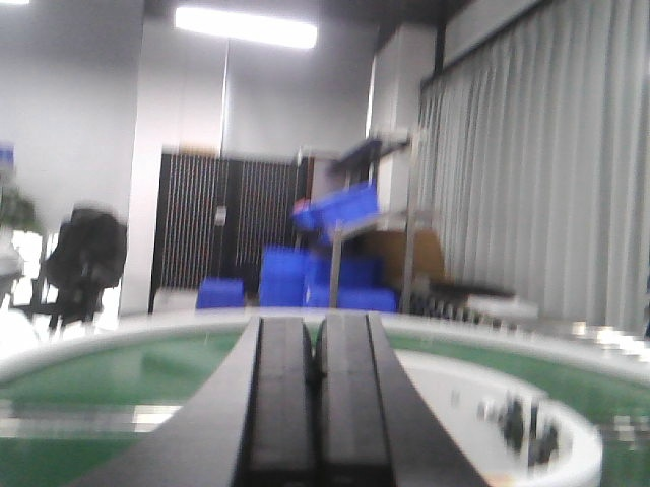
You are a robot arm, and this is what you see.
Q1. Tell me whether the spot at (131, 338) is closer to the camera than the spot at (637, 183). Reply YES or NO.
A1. YES.

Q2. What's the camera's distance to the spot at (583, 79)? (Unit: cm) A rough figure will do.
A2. 277 centimetres.

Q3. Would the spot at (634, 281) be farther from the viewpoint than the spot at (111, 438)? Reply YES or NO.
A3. YES.

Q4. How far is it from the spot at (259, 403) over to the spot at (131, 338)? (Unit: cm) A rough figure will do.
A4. 139 centimetres.

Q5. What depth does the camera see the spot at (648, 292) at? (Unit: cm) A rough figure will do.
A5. 240 centimetres.

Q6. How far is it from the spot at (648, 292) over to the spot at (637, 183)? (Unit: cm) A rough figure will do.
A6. 52 centimetres.

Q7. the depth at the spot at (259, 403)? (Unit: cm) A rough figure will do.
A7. 9 centimetres.

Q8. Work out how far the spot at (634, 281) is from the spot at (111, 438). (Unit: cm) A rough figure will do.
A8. 245 centimetres.

